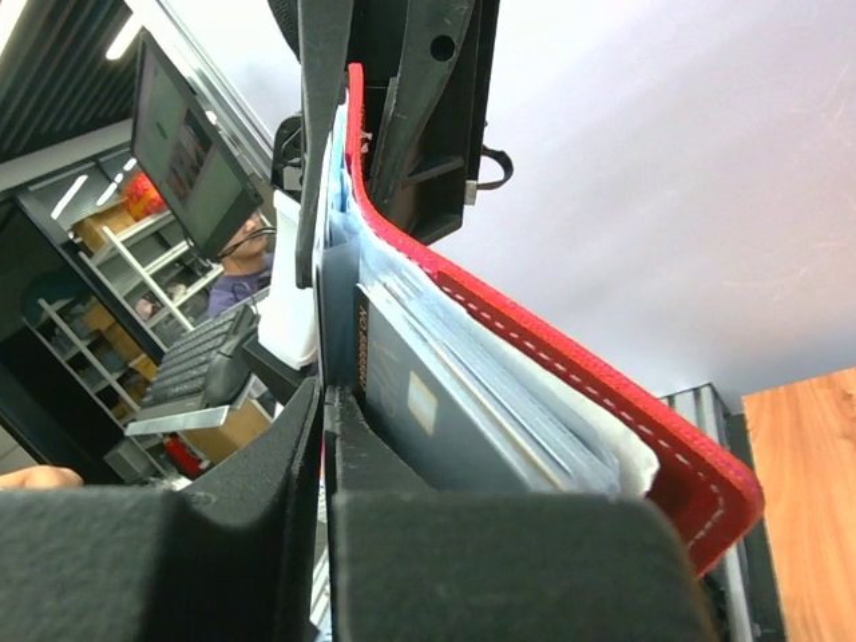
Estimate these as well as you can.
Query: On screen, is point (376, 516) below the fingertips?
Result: Yes.
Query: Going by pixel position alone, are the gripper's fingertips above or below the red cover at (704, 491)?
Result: Above.
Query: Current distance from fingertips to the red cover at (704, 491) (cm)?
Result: Approximately 9.1 centimeters.
